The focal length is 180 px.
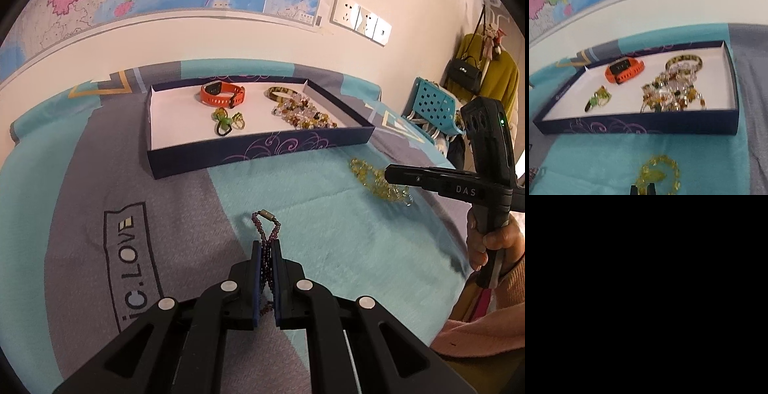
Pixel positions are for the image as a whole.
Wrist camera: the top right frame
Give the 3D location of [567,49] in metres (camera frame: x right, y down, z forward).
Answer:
(-0.245, -0.161, 0.504)

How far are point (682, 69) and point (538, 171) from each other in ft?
0.826

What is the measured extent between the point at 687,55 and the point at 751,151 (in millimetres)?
209

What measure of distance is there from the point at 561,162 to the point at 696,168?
0.164m

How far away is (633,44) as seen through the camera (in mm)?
414

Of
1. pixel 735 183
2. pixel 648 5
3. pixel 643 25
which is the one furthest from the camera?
pixel 643 25

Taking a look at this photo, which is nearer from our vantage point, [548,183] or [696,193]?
[696,193]

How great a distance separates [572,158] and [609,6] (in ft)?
1.176

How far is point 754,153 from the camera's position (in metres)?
0.132

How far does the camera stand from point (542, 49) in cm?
52.4

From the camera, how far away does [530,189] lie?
0.563ft

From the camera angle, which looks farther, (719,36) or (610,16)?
(610,16)

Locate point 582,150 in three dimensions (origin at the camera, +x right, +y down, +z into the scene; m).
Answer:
(-0.081, 0.062, 0.201)

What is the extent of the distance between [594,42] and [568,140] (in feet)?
1.051

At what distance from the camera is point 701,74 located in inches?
10.23

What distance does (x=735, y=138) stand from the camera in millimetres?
152

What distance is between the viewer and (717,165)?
0.443 ft

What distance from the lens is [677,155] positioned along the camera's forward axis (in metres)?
0.156

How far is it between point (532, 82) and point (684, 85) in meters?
0.614

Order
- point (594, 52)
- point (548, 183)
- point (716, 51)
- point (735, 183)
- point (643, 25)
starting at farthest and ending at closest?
point (594, 52)
point (643, 25)
point (716, 51)
point (548, 183)
point (735, 183)

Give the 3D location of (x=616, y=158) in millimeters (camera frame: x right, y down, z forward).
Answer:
(-33, 62, 175)

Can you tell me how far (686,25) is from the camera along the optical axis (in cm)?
37.0

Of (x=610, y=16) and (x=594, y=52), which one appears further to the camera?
(x=594, y=52)
